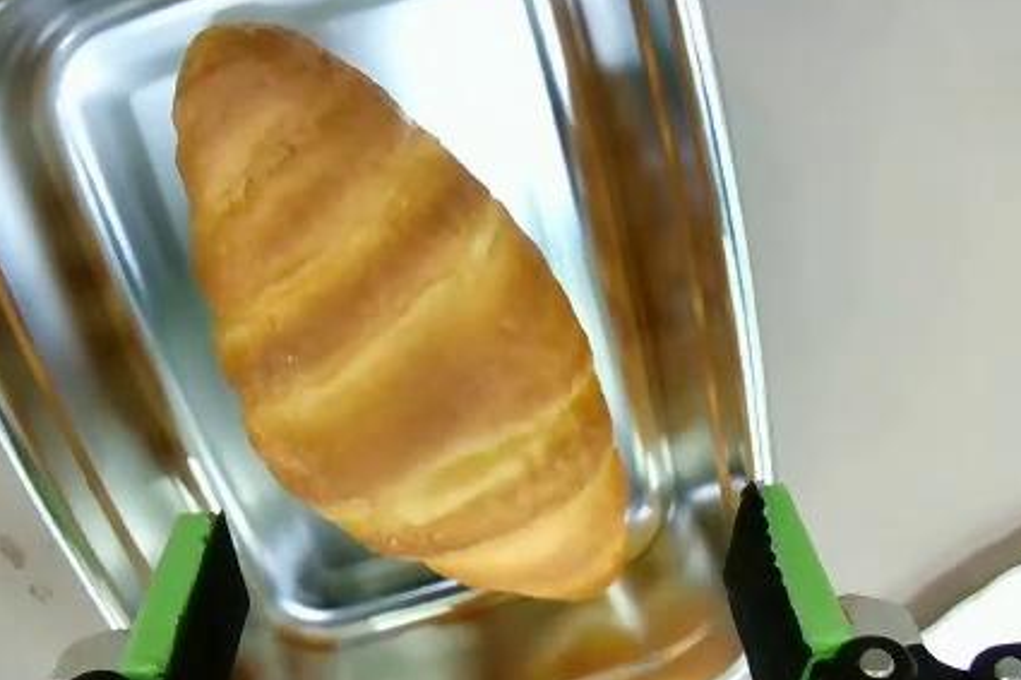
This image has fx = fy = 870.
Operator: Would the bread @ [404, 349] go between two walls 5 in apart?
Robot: yes
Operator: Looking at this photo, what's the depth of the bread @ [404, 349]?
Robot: ~149 mm
